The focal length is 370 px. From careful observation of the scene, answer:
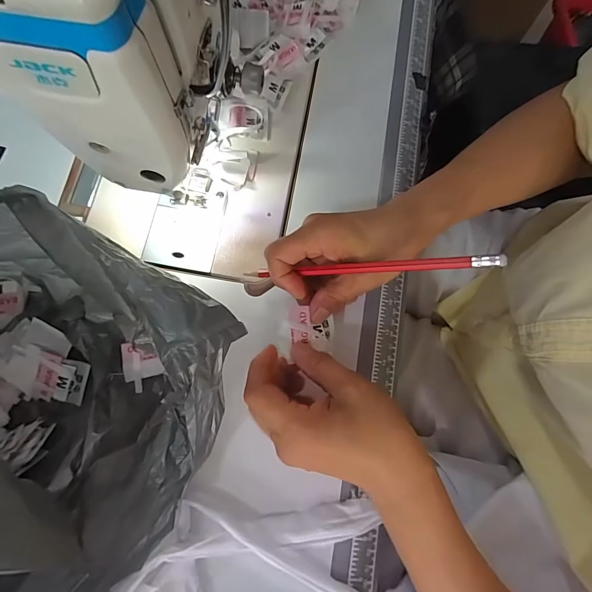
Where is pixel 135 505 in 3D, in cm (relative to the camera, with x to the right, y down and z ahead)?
(-11.3, 14.5, 26.5)

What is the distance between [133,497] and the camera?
26.7 centimetres

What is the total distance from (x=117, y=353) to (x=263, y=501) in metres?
0.156

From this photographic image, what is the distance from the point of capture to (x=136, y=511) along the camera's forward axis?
0.263 metres

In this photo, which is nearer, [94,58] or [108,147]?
[94,58]

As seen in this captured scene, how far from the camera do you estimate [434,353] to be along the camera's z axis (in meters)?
0.449

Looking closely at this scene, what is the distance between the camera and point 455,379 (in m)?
0.442

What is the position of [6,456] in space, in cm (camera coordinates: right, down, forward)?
(-20.1, 11.0, 25.6)

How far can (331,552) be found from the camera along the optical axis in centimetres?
28.2

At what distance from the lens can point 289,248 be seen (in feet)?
0.829

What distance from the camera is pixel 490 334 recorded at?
0.404 metres

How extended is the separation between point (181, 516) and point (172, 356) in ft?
0.509

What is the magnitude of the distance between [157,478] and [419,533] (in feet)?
0.579

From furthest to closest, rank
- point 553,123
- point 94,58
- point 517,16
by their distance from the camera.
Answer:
1. point 517,16
2. point 553,123
3. point 94,58

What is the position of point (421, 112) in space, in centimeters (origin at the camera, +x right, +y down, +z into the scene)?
(12.7, -18.7, 36.8)

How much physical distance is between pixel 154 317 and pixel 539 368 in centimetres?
28.0

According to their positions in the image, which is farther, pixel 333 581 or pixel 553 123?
pixel 553 123

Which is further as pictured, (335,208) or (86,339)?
(335,208)

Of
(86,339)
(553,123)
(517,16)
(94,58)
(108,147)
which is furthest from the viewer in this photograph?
(517,16)

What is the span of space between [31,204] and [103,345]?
0.111 meters

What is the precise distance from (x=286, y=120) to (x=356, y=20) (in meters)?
0.137

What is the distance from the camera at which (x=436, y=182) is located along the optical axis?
0.987 feet

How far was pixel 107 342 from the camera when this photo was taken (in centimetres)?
27.5
